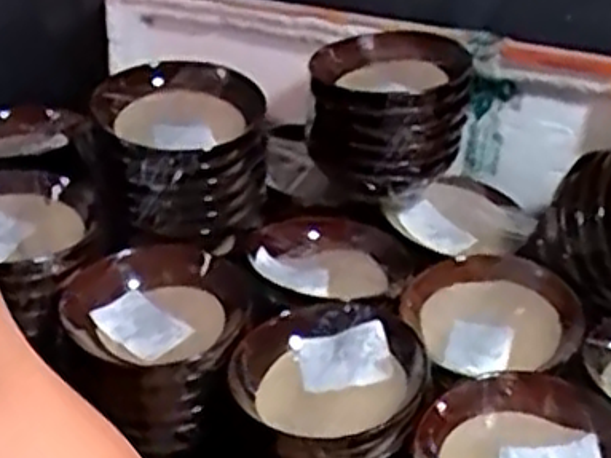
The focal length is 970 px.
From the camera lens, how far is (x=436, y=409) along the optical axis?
26.20 inches

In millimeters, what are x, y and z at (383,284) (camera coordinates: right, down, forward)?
(66, 47, 815)

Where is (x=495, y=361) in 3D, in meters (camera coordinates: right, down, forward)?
(0.152, 0.106, 0.768)

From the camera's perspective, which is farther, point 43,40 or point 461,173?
point 43,40

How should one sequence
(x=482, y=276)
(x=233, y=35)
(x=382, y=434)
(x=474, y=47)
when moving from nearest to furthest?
(x=382, y=434), (x=482, y=276), (x=474, y=47), (x=233, y=35)

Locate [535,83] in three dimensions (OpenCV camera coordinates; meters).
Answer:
(0.213, -0.135, 0.893)

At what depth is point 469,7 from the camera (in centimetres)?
98.7

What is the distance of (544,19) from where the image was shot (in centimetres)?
92.1

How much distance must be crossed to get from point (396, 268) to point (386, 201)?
0.07m

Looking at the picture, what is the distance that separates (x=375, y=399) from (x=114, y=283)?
0.23 meters

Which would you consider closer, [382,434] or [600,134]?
[382,434]

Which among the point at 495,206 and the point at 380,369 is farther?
the point at 495,206

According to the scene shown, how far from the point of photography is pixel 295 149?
3.099 feet

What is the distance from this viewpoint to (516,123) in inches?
36.35

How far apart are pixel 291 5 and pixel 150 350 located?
1.379 feet

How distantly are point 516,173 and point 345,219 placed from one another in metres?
0.19

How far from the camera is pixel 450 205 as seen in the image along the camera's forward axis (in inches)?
36.99

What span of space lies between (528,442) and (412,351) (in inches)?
4.21

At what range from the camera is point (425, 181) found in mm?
896

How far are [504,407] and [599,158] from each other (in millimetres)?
249

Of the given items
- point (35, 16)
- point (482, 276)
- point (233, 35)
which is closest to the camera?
point (482, 276)

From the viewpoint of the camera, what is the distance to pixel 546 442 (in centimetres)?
65.1

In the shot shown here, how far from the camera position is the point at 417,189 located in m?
0.89
